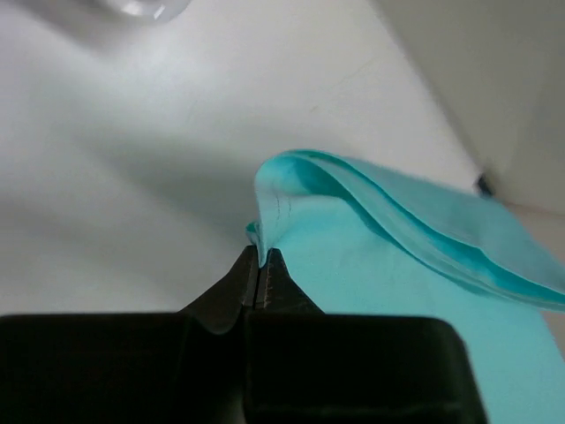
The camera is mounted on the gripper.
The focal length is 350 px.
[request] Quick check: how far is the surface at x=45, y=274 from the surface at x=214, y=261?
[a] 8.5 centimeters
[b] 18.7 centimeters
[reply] b
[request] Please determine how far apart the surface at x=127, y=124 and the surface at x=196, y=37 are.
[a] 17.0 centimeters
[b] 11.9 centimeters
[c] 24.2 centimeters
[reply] b
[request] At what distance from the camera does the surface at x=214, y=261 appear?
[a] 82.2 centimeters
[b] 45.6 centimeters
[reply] b
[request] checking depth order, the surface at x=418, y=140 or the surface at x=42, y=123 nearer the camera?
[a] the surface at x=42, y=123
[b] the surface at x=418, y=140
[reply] a
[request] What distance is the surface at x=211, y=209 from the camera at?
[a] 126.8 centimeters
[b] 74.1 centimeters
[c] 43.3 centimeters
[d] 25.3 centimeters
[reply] c
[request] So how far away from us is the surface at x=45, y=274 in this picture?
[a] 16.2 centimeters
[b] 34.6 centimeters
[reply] b
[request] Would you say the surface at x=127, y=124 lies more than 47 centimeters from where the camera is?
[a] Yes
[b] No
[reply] b
